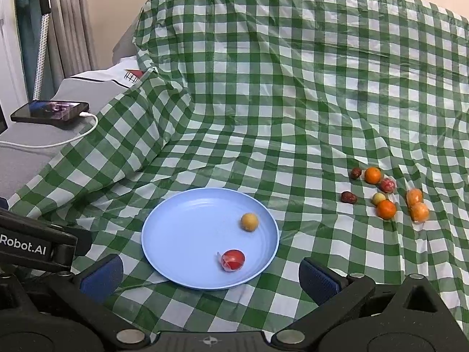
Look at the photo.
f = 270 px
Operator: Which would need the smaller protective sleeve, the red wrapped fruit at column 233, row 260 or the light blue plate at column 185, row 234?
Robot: The red wrapped fruit.
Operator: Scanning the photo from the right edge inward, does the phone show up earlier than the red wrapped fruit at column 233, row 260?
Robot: No.
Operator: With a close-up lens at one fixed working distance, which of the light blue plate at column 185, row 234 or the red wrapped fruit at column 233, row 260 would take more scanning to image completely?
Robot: The light blue plate.
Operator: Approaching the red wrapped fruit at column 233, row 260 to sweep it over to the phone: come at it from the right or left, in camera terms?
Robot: Right.
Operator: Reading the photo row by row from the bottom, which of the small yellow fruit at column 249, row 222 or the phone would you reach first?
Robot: The small yellow fruit.
